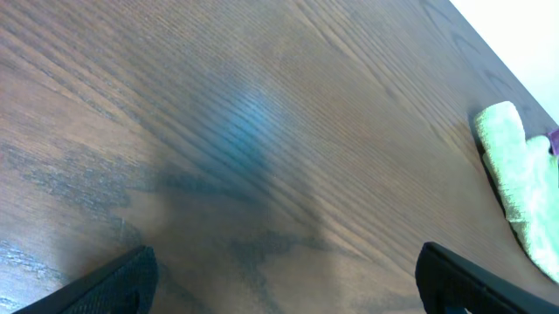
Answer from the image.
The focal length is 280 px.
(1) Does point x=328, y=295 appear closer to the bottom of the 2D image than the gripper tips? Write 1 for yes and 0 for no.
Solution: 1
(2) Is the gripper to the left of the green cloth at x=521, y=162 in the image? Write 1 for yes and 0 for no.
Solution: 1
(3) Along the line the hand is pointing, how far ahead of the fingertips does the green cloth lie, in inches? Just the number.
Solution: 10.0
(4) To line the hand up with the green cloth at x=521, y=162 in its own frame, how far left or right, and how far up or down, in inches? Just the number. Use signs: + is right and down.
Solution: (12.2, 3.7)
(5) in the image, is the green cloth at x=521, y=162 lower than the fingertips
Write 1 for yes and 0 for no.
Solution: 0
